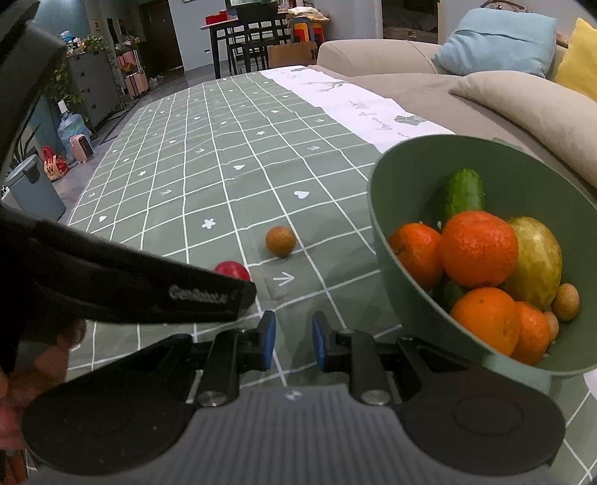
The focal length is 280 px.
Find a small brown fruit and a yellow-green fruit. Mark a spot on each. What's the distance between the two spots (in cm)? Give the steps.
Small brown fruit: pixel (280, 240), depth ≈ 20.9 cm
Yellow-green fruit: pixel (533, 283), depth ≈ 12.2 cm
Gap across the image ≈ 15.7 cm
Depth gap = 20.9 − 12.2 = 8.7 cm
Straight-line distance = √(gap across the image² + depth gap²) = √(15.7² + 8.7²) = 17.9 cm
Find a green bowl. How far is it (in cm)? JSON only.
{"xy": [411, 175], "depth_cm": 18.8}
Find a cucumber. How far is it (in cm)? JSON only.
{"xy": [465, 189], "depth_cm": 17.2}
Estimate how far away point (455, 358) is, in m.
0.070
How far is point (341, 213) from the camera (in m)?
0.249
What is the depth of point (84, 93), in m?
1.803
